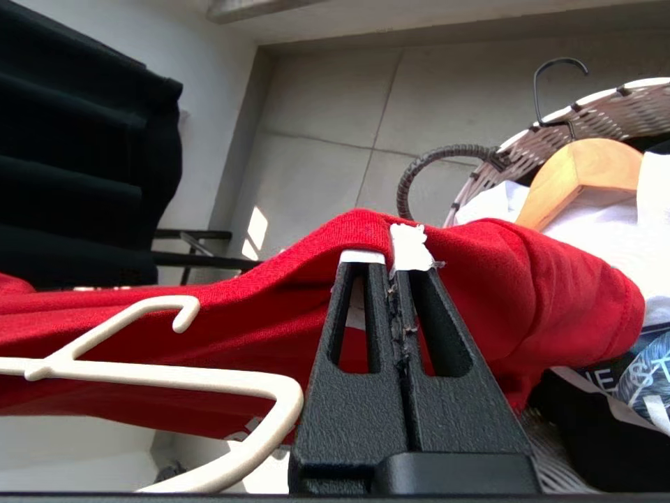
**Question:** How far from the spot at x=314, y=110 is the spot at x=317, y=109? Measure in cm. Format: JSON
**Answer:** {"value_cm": 1.6}

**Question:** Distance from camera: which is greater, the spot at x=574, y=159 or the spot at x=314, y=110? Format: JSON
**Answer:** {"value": "spot at x=314, y=110"}

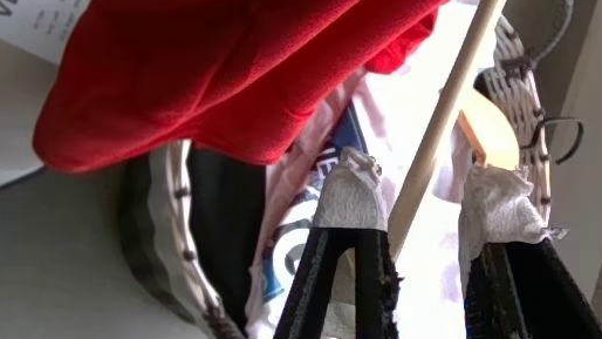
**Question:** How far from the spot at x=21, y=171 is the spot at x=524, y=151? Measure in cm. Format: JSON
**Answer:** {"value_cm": 43.1}

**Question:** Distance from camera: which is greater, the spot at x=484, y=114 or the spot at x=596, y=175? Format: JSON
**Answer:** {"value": "spot at x=596, y=175"}

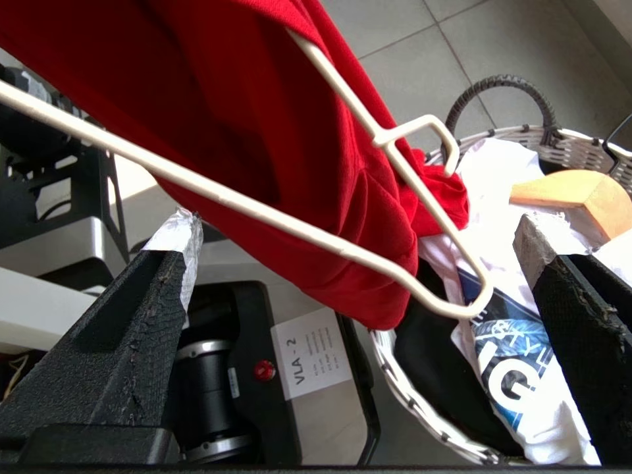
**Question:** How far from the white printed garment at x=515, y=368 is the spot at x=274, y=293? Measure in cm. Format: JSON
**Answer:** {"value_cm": 34.5}

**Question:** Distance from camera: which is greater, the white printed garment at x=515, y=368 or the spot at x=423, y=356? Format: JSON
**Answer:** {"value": "spot at x=423, y=356"}

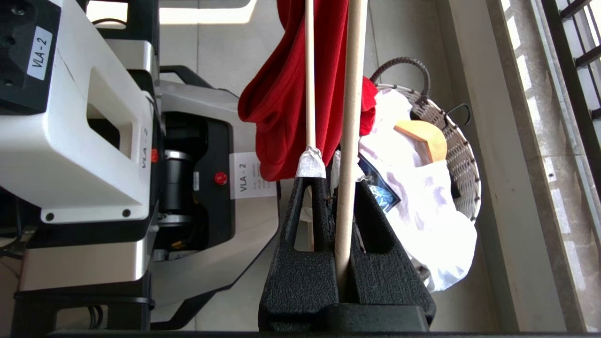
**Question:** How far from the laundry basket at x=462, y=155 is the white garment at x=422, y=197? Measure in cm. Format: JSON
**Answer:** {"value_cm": 14.7}

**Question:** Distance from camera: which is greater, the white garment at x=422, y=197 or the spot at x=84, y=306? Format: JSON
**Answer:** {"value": "white garment at x=422, y=197"}

